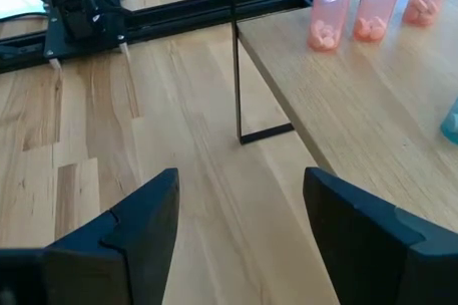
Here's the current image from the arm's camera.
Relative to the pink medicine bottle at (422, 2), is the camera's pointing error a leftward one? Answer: Yes.
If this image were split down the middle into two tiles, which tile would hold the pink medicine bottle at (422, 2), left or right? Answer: Right.
